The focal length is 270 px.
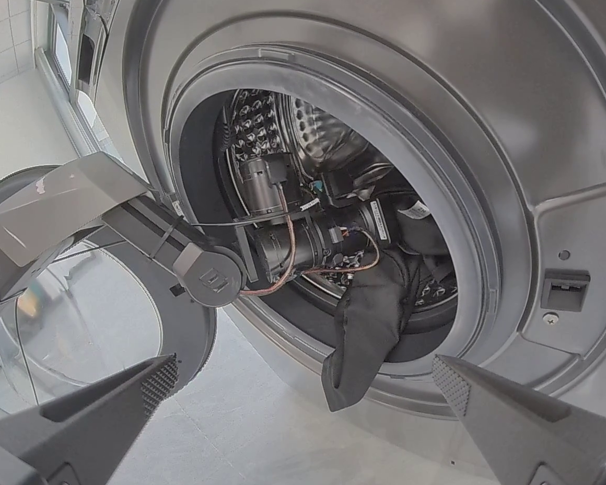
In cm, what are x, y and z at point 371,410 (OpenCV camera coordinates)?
(9.8, 24.2, 35.2)

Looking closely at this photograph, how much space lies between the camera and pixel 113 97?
0.809 feet

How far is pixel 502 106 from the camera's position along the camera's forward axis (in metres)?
0.075

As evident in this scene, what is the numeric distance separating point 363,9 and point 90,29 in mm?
277

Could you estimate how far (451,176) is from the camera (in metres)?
0.102

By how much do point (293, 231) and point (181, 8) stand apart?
194mm

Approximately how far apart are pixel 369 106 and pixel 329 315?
301mm

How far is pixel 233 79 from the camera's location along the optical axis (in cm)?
13.4

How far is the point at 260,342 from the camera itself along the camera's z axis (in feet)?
1.585

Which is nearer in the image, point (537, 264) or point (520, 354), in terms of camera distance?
point (537, 264)

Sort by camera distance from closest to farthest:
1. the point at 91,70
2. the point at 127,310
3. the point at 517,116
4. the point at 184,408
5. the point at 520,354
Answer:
1. the point at 517,116
2. the point at 520,354
3. the point at 91,70
4. the point at 127,310
5. the point at 184,408

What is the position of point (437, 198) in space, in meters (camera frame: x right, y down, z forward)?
(0.059, -0.019, 0.111)

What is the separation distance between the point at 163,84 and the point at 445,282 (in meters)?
0.319

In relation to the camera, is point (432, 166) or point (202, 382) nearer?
point (432, 166)

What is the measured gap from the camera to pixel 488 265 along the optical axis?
116mm

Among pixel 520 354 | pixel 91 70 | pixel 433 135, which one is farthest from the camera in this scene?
pixel 91 70

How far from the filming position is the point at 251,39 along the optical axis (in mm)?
117

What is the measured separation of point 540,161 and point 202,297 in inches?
9.62

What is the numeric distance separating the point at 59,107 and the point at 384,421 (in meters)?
4.339

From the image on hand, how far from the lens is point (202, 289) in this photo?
0.227 metres

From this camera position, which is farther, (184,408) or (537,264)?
(184,408)

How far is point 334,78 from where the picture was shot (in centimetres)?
10.4

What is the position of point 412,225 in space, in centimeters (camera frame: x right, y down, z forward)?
(10.5, -1.5, 25.0)
